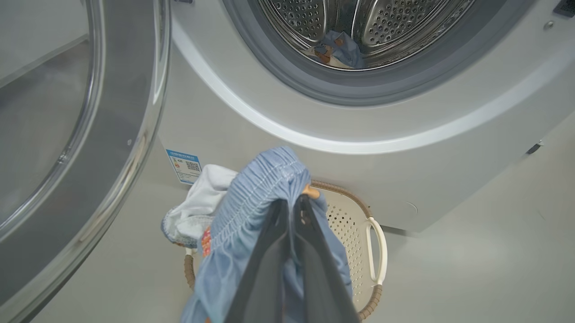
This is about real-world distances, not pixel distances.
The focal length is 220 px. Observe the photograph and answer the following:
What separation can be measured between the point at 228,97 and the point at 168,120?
13.0 cm

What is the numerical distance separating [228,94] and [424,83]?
272mm

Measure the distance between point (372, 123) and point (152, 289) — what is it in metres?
0.48

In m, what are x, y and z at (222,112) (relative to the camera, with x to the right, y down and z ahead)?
(-0.101, -0.068, 0.343)

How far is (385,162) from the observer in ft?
1.18

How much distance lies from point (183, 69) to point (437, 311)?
0.64m

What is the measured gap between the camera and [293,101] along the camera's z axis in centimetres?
32.8

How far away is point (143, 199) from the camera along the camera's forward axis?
1.657 feet

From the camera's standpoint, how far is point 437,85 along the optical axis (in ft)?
0.89

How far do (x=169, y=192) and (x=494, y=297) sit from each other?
793 millimetres

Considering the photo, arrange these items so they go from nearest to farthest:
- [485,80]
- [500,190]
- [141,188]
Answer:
[485,80]
[141,188]
[500,190]

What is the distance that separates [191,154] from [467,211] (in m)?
0.77

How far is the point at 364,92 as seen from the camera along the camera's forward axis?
0.972 ft

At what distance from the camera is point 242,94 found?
335mm

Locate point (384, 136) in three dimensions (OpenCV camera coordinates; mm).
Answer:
(153, -31, 340)

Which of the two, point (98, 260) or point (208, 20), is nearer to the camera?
point (208, 20)

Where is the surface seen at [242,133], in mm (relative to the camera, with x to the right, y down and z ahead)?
(-72, -38, 365)

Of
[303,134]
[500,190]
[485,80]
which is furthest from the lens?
[500,190]

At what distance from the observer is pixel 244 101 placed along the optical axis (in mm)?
341

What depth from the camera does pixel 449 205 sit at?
1.370ft

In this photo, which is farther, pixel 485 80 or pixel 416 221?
pixel 416 221

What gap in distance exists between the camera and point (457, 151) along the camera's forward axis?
1.048 ft

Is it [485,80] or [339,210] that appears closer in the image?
[485,80]
